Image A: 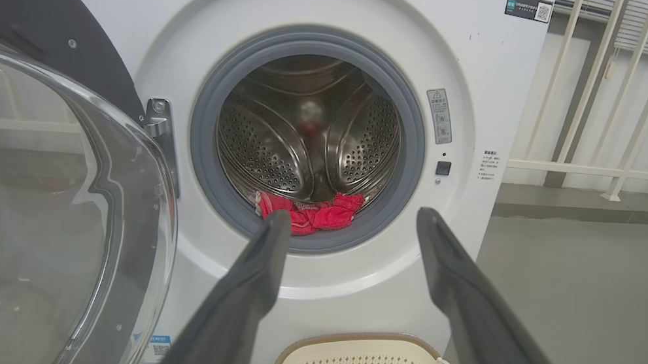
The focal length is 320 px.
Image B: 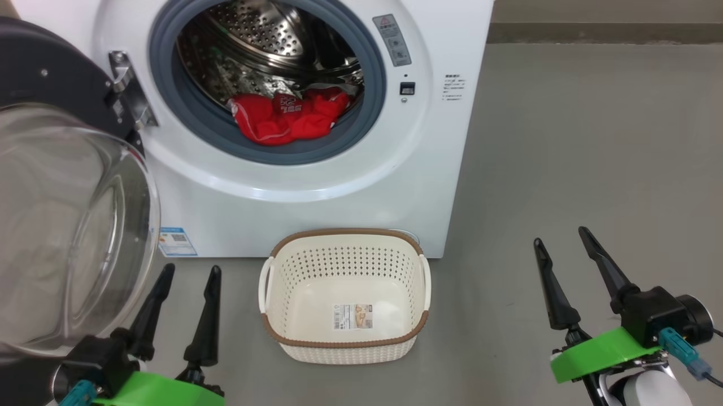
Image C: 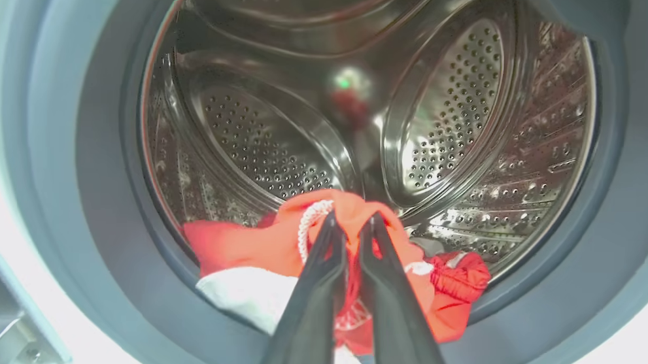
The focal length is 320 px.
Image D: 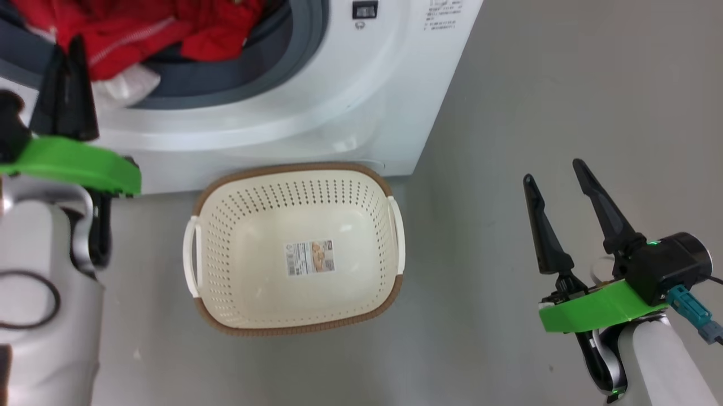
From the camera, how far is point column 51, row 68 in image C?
Its depth is about 11.6 cm.

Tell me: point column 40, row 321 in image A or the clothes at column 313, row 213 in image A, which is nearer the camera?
It looks like point column 40, row 321 in image A is nearer.

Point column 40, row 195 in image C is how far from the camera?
About 13.9 cm.

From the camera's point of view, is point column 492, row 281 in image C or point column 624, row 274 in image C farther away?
I think point column 492, row 281 in image C.

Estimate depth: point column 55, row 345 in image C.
It's about 18.6 cm away.

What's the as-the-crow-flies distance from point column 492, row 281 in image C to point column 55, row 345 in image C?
approx 29.2 cm

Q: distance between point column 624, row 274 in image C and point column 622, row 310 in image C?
About 2.0 cm apart.

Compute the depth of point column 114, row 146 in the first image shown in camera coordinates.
Approximately 28.9 cm.

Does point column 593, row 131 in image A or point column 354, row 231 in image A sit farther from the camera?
Point column 593, row 131 in image A, I'd say.

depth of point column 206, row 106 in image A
42.9 cm.

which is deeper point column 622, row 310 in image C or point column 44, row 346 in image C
It would be point column 44, row 346 in image C.

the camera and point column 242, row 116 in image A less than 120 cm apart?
yes

